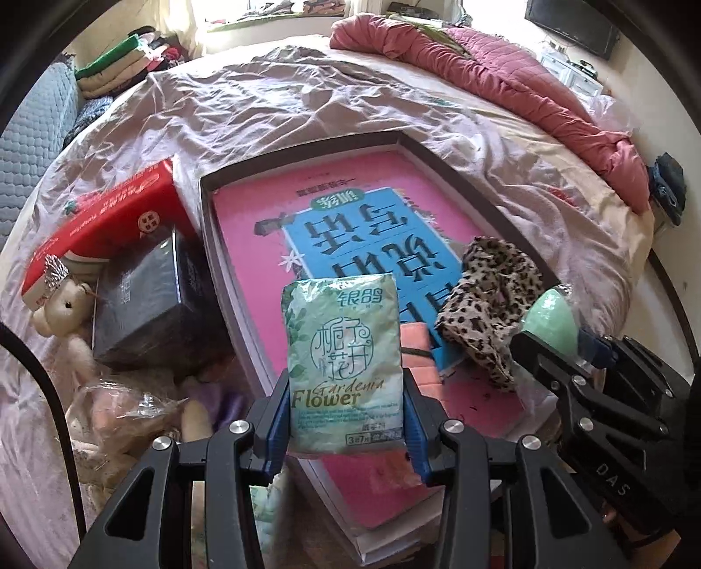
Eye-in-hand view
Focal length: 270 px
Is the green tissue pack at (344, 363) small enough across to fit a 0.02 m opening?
No.
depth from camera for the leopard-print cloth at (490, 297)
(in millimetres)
Close to 160 mm.
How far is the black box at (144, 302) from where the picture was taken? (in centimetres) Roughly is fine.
The depth is 11 cm.
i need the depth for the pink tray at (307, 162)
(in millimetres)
The camera is 241 mm from the pink tray at (307, 162).
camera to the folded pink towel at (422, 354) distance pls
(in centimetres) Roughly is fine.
14 cm or so.
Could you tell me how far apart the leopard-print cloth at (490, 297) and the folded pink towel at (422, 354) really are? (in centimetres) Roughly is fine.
Approximately 7 cm.
